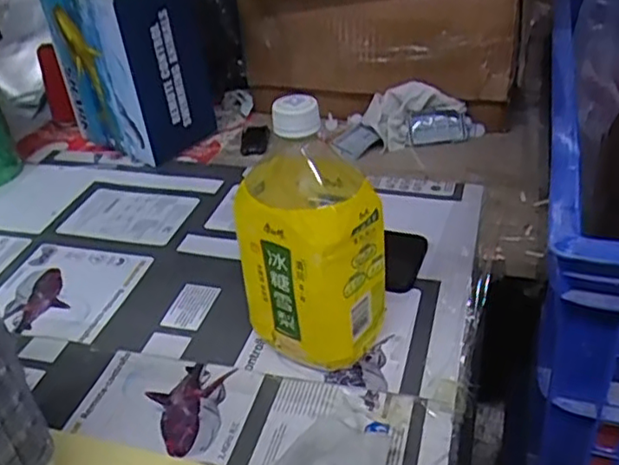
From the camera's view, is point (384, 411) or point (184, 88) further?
point (184, 88)

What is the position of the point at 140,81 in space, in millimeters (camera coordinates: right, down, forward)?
(-191, -169, 732)

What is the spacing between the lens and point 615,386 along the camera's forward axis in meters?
0.521

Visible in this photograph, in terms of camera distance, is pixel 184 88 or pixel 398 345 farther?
pixel 184 88

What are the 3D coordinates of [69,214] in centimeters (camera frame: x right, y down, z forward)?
(-26.2, -1.9, 70.9)

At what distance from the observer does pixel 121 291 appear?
59.6 centimetres

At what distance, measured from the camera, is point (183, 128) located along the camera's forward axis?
31.57 inches

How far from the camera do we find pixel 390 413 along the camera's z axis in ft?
1.517

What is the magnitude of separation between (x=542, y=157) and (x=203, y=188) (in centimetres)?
38.3

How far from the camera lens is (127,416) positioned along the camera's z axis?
1.561 ft

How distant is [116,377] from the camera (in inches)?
20.29

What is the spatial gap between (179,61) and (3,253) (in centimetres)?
29.3

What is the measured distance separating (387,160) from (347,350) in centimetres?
35.5

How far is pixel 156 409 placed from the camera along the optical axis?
482 millimetres

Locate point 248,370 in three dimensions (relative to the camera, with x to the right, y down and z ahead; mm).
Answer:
(-48, 107, 507)

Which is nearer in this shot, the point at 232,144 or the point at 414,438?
the point at 414,438

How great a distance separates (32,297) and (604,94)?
0.777m

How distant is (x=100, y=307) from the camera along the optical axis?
581mm

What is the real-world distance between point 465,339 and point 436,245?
0.128m

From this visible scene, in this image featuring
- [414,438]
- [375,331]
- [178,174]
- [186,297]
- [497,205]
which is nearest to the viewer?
[414,438]

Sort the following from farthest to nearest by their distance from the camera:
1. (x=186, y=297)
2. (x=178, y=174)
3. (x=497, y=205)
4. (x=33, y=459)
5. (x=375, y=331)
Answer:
(x=178, y=174), (x=497, y=205), (x=186, y=297), (x=375, y=331), (x=33, y=459)

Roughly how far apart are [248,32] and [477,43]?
29.7cm

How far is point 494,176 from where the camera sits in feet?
2.367
